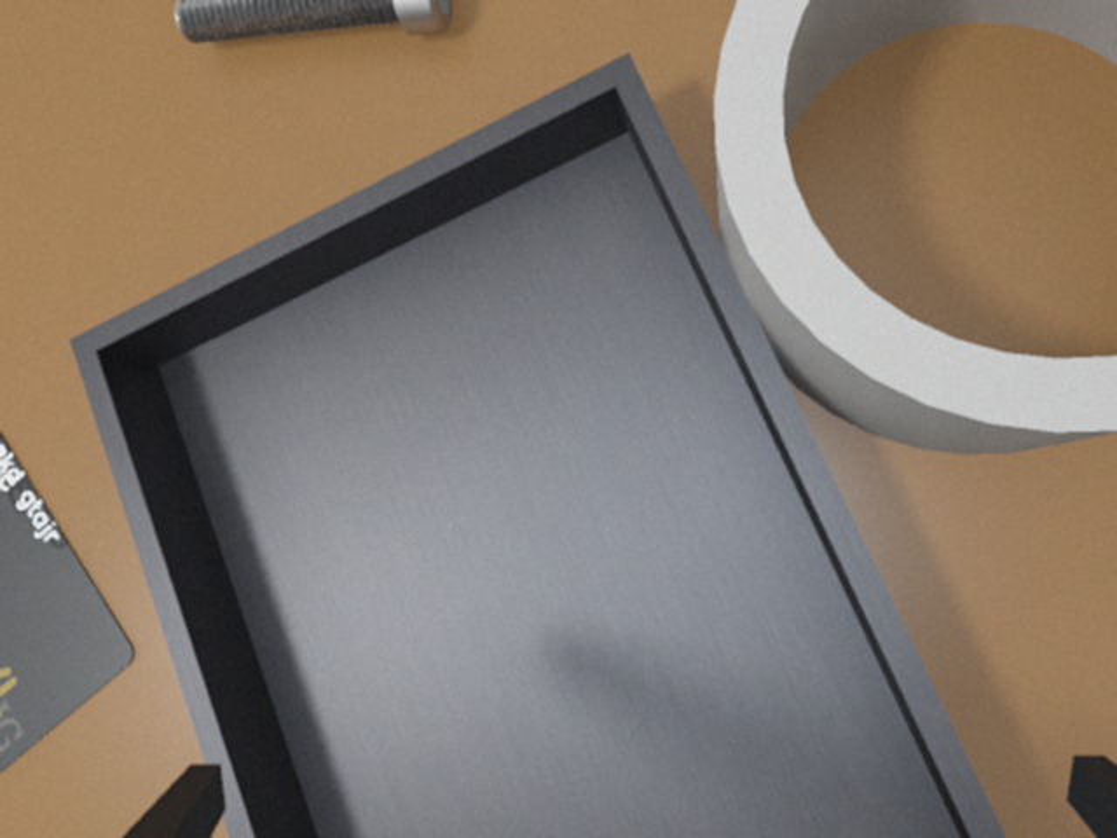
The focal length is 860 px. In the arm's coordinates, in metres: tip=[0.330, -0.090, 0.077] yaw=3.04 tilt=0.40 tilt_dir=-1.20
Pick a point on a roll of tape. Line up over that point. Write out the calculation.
Roll of tape: pixel (821, 297)
Going straight down, the gripper lands at: (674, 692)
Offset right in the picture ≈ 0.026 m
Offset up in the picture ≈ 0.065 m
Picture right, in the arm's axes = (cos(yaw), sin(yaw)) = (cos(3.04), sin(3.04)) = (-0.995, 0.101)
Picture up, in the arm's axes = (-sin(yaw), cos(yaw)) = (-0.101, -0.995)
Move = offset right × picture right + offset up × picture up = 0.026 × (-0.995, 0.101) + 0.065 × (-0.101, -0.995) = (-0.032, -0.062) m
New position = tip + move = (0.330, -0.090) + (-0.032, -0.062) = (0.298, -0.152) m
Distance to move = √((-0.032)² + (-0.062)²) = 0.070 m
Lined up to begin with (within 0.02 m)? 0.070 ≥ 0.02, so no
